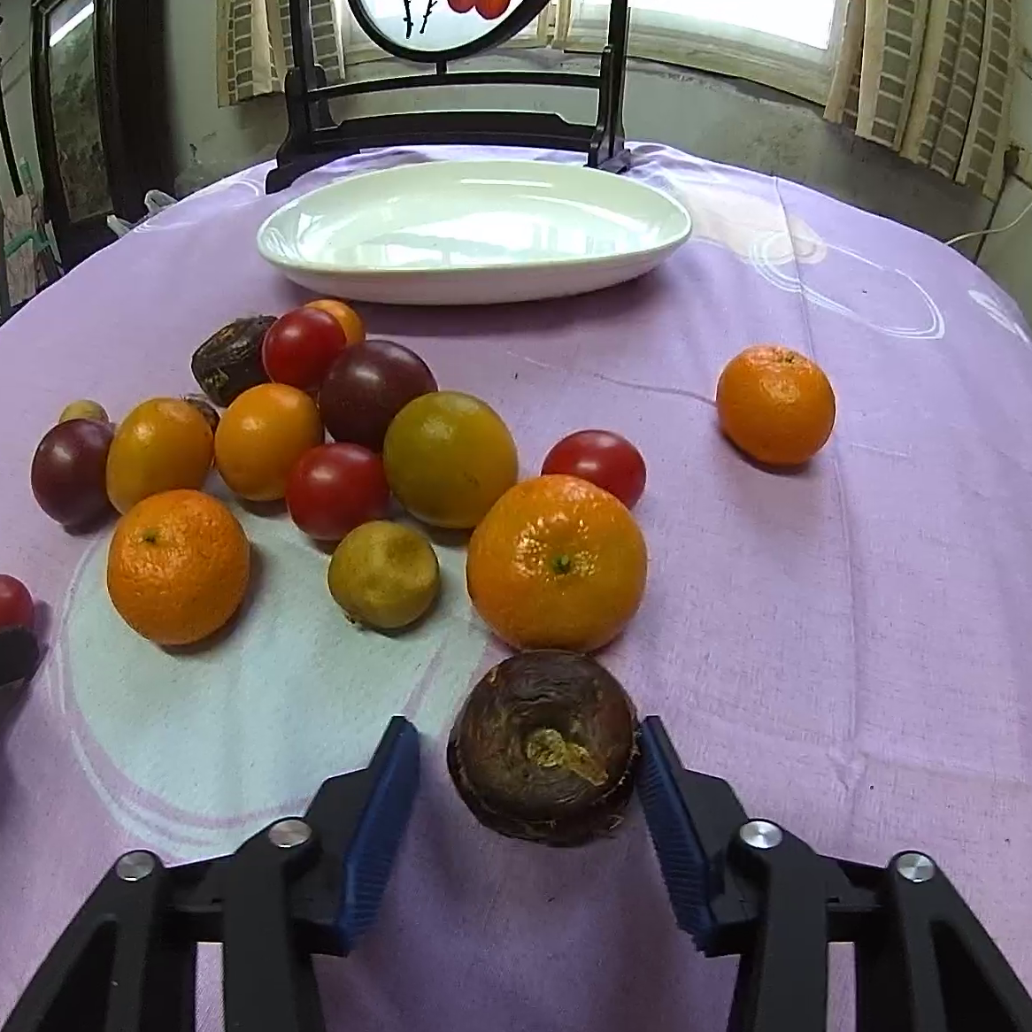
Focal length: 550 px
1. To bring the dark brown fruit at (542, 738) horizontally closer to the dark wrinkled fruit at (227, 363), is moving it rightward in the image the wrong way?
yes
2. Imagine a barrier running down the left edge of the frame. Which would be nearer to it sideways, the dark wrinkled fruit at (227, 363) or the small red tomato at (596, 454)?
the dark wrinkled fruit
